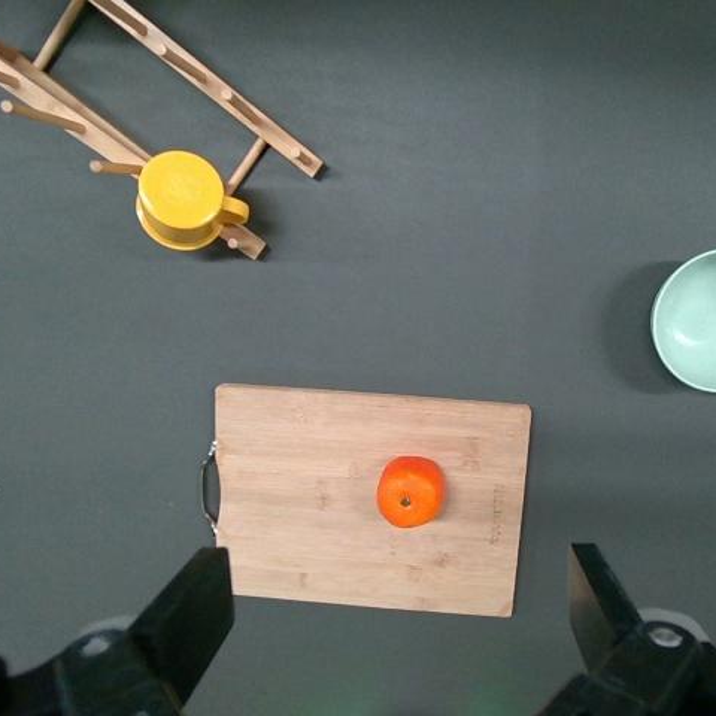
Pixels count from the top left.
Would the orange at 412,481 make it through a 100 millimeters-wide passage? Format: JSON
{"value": true}
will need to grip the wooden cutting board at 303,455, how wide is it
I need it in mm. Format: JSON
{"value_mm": 326}
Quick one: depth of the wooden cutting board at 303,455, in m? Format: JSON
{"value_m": 0.616}
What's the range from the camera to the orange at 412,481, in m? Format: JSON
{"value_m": 0.556}
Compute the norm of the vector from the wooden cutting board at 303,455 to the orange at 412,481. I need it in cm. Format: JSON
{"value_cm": 13.4}
